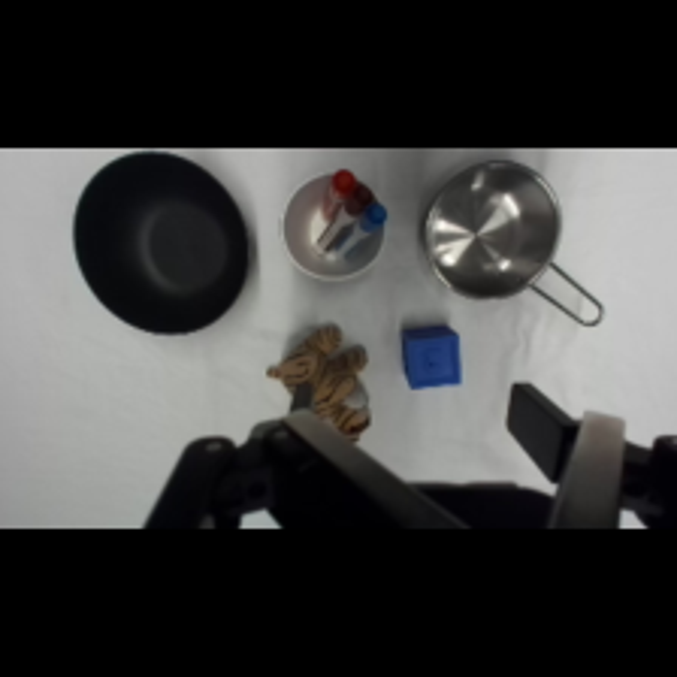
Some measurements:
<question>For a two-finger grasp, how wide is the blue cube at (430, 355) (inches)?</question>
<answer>About 2.2 in.</answer>
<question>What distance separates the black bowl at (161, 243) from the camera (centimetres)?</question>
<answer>About 43.1 cm.</answer>
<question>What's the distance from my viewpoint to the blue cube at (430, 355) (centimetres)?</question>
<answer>About 39.8 cm.</answer>
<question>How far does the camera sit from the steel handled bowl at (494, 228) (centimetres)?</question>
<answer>About 41.4 cm.</answer>
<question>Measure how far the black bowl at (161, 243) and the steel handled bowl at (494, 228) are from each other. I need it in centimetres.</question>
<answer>About 38.6 cm.</answer>
